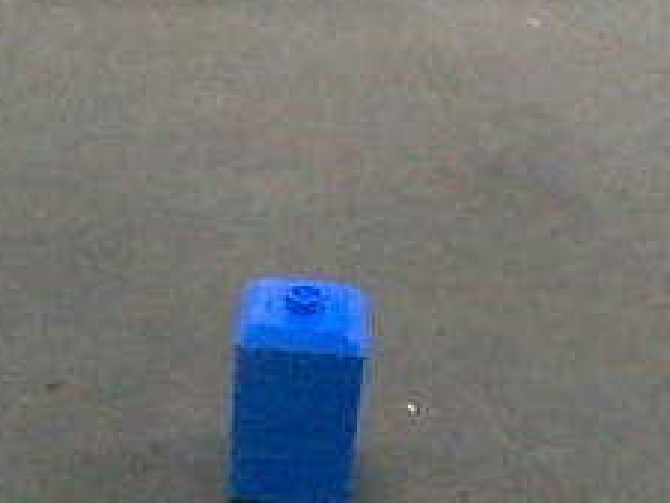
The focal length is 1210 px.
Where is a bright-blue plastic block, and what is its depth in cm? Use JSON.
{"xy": [299, 328], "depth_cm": 42.1}
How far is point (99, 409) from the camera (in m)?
0.50
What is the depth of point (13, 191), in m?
0.69
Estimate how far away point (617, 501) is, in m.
0.46
